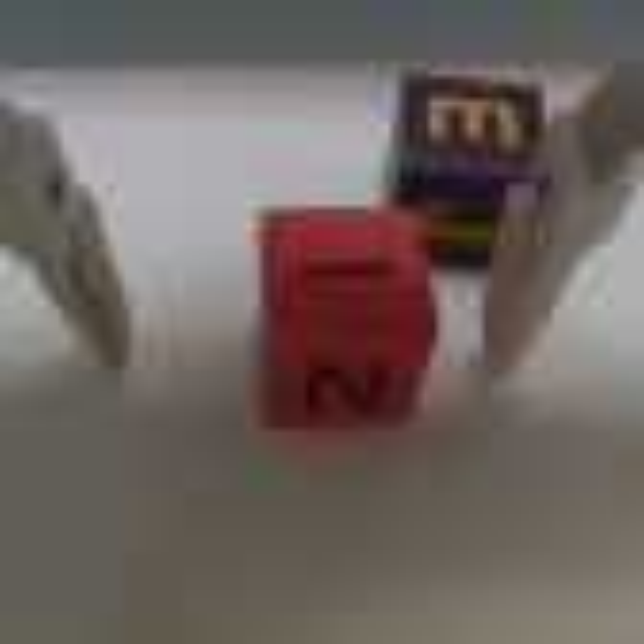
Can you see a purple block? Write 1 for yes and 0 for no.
1
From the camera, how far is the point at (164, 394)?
7.3 inches
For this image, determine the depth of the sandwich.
No sandwich in view, so I can't say.
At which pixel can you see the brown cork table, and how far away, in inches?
This photo doesn't show any brown cork table.
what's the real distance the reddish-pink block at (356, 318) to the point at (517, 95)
3.3 inches
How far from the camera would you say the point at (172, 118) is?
9.2 inches
